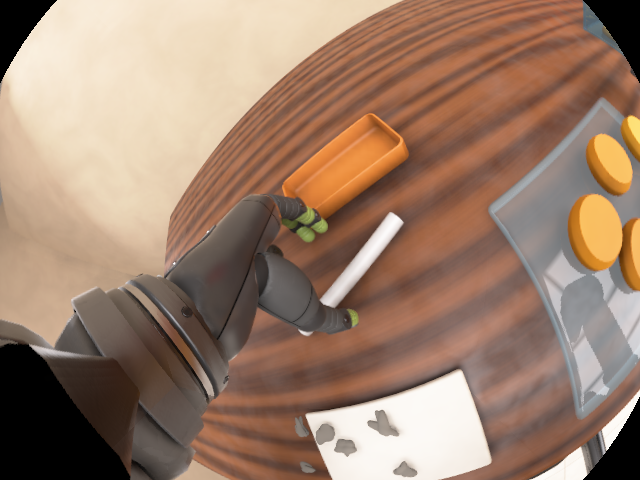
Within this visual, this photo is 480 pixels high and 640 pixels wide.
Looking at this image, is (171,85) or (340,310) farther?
(171,85)

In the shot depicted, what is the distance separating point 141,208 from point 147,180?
26.6 cm

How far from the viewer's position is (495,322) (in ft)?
0.427

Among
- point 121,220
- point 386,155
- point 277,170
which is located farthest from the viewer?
point 121,220

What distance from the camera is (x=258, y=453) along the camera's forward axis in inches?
8.45

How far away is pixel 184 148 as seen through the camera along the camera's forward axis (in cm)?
99.1

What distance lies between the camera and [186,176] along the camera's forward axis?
3.744ft

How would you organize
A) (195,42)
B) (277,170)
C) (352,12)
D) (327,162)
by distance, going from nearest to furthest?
(327,162) → (277,170) → (195,42) → (352,12)

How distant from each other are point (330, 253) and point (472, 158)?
197 mm

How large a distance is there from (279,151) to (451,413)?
0.462 m

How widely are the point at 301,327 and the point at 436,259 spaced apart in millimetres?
138

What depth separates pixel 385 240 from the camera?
0.202 meters

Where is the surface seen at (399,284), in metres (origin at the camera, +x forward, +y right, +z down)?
(0.194, 0.077, 0.043)

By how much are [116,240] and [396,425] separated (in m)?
2.100

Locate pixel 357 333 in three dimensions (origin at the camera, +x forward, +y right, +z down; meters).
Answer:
(0.203, 0.038, 0.096)

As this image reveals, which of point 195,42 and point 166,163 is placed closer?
point 195,42

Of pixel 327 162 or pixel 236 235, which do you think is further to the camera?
pixel 327 162

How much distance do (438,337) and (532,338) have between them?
9.2 centimetres

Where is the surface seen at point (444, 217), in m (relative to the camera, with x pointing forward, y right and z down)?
(0.185, 0.121, -0.022)

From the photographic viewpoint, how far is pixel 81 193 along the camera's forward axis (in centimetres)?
78.6

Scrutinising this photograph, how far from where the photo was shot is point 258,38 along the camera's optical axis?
26.05 inches

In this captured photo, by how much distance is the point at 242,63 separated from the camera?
0.745 meters

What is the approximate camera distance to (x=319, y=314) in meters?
0.119
